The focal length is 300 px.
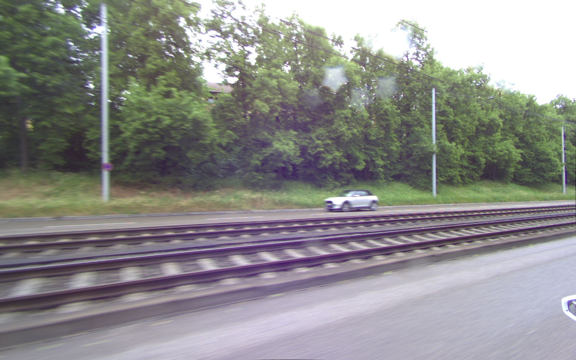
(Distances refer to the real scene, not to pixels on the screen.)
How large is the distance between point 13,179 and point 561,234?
24.2 m

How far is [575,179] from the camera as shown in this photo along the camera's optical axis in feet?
188

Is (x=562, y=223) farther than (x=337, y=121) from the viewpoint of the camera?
No

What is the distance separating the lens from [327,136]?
25130mm

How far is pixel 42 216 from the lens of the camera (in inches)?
530

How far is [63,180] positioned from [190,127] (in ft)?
24.5

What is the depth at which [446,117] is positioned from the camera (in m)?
34.5

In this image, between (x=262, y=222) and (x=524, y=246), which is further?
(x=262, y=222)

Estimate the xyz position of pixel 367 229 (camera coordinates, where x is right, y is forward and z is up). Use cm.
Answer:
(252, 959, -147)

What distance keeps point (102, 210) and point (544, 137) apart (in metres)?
65.5

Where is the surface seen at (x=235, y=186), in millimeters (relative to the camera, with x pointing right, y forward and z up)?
(-4015, 21618, -304)

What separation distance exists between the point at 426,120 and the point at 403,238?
27.8 metres

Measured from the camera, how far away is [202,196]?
18.0 meters

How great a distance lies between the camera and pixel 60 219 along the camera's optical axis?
1365cm

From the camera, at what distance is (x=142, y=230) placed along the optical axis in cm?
900

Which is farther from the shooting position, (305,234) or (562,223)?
(562,223)

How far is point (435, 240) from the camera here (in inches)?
297

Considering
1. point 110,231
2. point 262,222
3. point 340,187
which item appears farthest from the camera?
point 340,187

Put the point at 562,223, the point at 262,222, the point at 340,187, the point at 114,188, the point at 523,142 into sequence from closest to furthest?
the point at 262,222, the point at 562,223, the point at 114,188, the point at 340,187, the point at 523,142

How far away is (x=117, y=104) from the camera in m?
18.2

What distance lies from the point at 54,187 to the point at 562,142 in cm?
7445

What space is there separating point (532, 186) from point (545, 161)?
4.05 meters

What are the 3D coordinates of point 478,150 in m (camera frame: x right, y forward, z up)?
(24.25, 38.08, 3.99)
